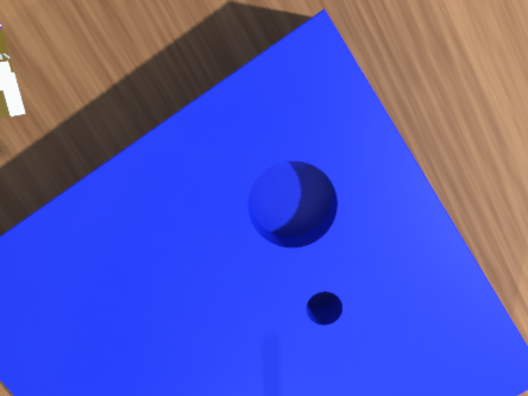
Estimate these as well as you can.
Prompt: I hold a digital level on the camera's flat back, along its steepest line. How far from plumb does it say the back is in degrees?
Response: 77

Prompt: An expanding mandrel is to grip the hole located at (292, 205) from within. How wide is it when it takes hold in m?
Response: 0.038

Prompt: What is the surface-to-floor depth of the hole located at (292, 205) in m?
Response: 0.017

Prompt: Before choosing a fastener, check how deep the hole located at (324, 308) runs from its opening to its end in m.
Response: 0.021

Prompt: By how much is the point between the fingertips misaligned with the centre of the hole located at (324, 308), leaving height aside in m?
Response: 0.046

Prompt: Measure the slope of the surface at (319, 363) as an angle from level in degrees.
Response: 0

